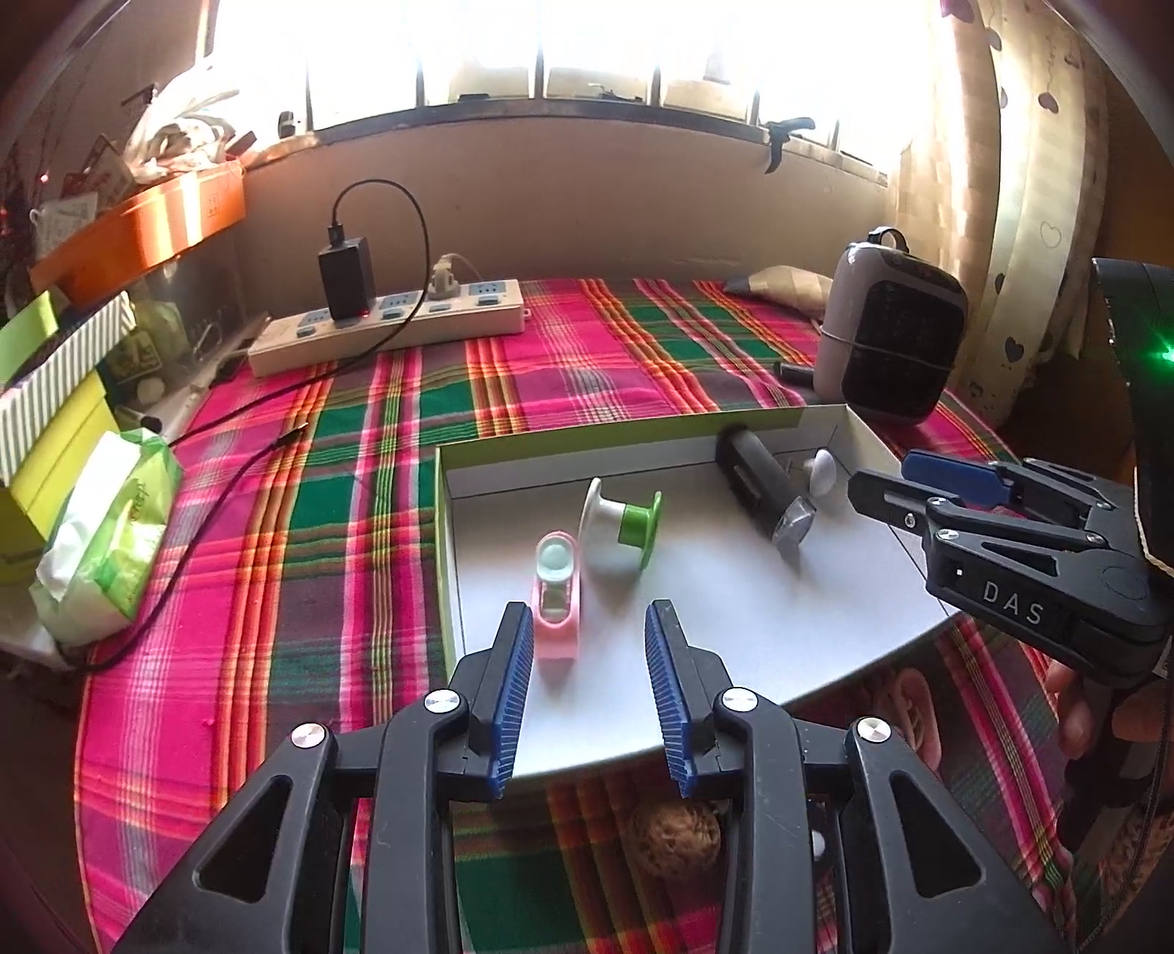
Question: Consider two claims. First: the brown wrinkled walnut is farther from the lens than the power strip. Second: the power strip is farther from the lens than the brown wrinkled walnut. Which one is correct, the second claim or the first claim?
Answer: the second claim

Question: Imagine walking toward the camera from a point far beyond both objects along its line of sight. Which would you reach second, the brown wrinkled walnut or the power strip?
Answer: the brown wrinkled walnut

Question: After swapping the power strip with the brown wrinkled walnut, is the brown wrinkled walnut on the right or left side of the power strip, as seen by the camera?
Answer: left

Question: If you numbered the brown wrinkled walnut and the power strip from left to right, which would get number 1: the power strip or the brown wrinkled walnut?
Answer: the power strip

